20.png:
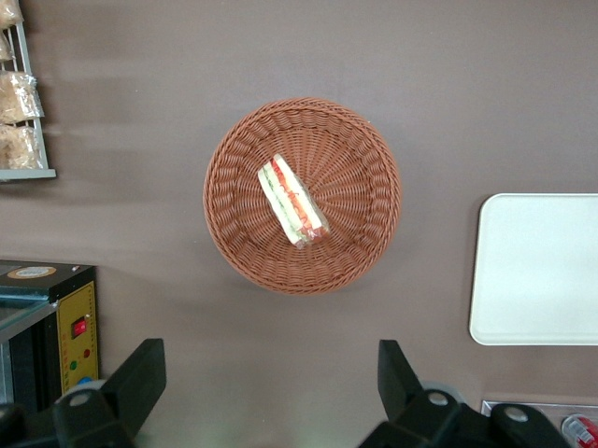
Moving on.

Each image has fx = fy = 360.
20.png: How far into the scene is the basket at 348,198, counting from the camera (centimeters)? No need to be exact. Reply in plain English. Depth: 58 centimeters.
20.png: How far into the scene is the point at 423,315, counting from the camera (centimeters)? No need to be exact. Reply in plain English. 63 centimeters from the camera.
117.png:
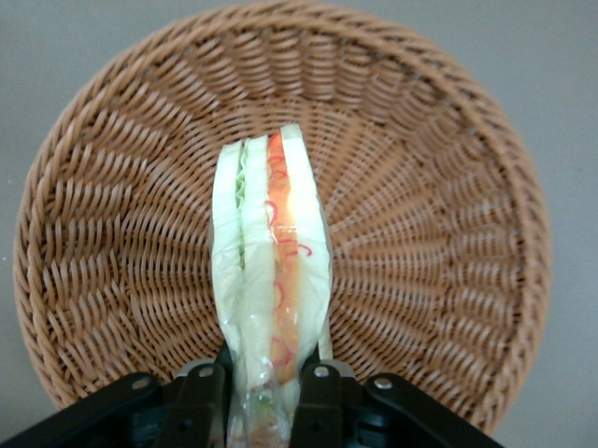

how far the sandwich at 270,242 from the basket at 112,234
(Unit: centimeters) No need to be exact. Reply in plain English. 15 centimeters or so.
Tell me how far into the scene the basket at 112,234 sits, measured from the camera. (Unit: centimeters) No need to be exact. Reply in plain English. Estimated at 23 centimeters.
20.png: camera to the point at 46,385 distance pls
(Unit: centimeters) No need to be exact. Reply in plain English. 52 centimeters from the camera.
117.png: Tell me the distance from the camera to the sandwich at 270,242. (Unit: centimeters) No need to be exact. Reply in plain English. Its depth is about 14 centimeters.
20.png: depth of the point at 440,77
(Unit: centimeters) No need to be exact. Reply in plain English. Looks like 56 centimeters.
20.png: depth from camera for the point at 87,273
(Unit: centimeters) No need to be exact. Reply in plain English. Its depth is about 59 centimeters.
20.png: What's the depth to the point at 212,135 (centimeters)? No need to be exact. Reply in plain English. It's roughly 58 centimeters from the lens.
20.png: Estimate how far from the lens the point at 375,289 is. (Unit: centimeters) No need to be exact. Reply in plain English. Around 62 centimeters.
